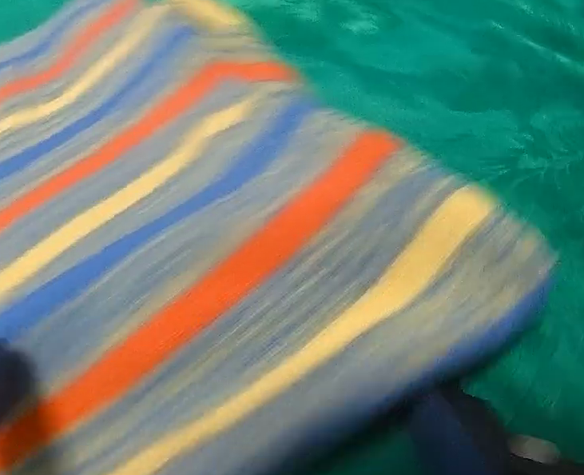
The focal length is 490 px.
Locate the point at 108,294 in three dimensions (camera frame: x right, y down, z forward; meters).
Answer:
(-0.051, 0.017, 0.131)

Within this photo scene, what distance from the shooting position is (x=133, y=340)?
0.400ft

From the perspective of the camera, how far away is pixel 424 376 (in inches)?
4.29

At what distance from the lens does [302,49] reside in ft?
0.659

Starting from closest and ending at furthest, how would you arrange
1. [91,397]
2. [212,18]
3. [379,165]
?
[91,397]
[379,165]
[212,18]

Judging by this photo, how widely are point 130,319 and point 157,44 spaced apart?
14.2cm

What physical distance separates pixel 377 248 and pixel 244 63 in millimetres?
104

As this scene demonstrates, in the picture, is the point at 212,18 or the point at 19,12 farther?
the point at 19,12

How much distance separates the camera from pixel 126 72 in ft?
0.654

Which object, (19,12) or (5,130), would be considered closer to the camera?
(5,130)

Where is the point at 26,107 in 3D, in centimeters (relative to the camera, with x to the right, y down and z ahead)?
(-12.0, -5.9, 19.5)

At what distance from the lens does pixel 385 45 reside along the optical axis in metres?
0.196

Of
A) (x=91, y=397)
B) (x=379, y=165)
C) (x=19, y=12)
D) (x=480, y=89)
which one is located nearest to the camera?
(x=91, y=397)

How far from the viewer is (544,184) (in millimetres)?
147

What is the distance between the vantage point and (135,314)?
126mm

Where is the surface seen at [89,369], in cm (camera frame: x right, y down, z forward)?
(-5.2, 3.6, 11.9)

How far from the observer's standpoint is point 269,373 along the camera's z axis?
0.370ft

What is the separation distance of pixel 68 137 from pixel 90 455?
0.415 ft

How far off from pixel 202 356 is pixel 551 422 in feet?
0.312

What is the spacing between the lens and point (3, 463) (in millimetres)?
105

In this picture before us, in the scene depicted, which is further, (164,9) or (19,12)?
(19,12)

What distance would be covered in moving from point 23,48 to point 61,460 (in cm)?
22.4

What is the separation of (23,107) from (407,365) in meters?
0.193
